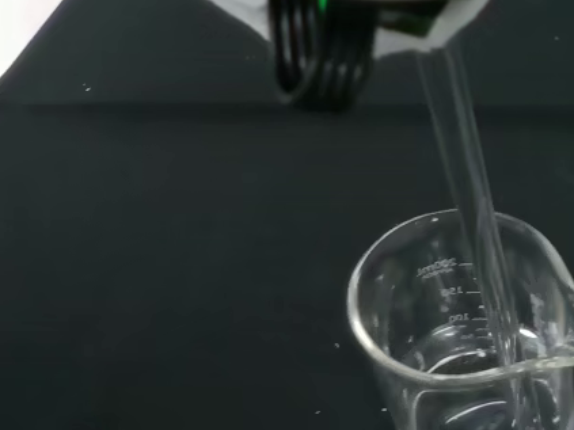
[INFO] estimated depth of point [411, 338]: 0.318 meters
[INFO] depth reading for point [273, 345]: 0.389 meters
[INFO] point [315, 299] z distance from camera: 0.400 meters
